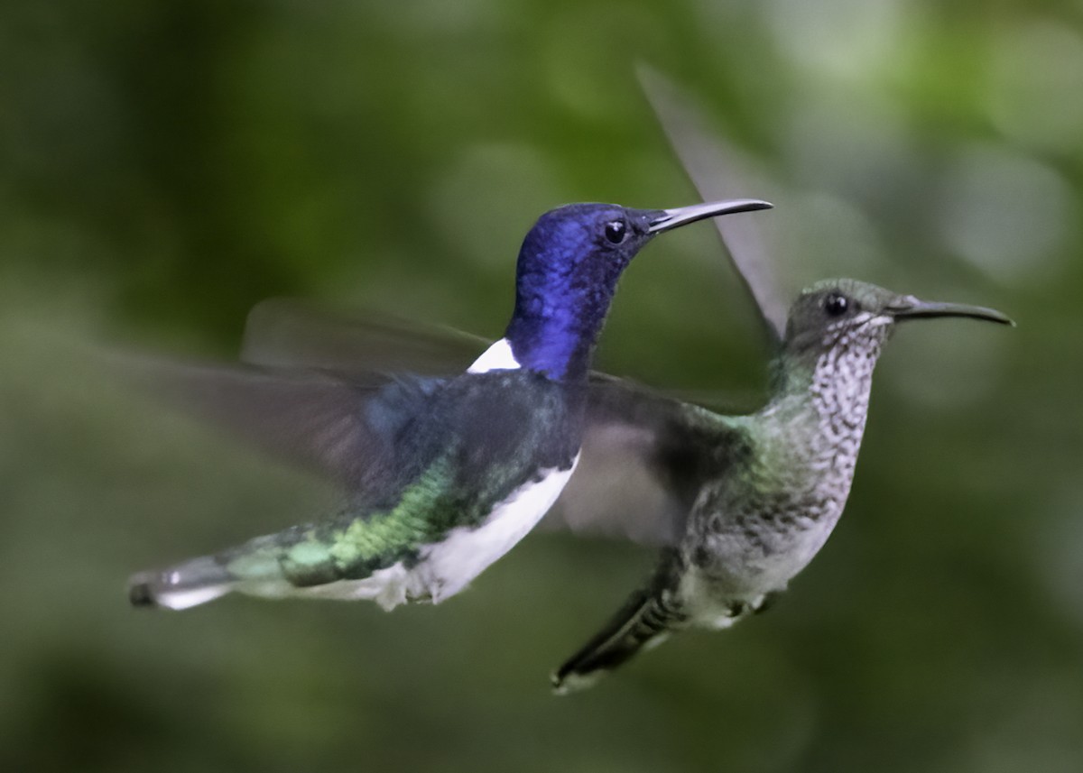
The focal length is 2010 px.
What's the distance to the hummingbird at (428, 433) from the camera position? ~32.0cm
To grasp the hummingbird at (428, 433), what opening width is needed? ~3.2cm
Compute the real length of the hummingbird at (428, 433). ~11.5cm
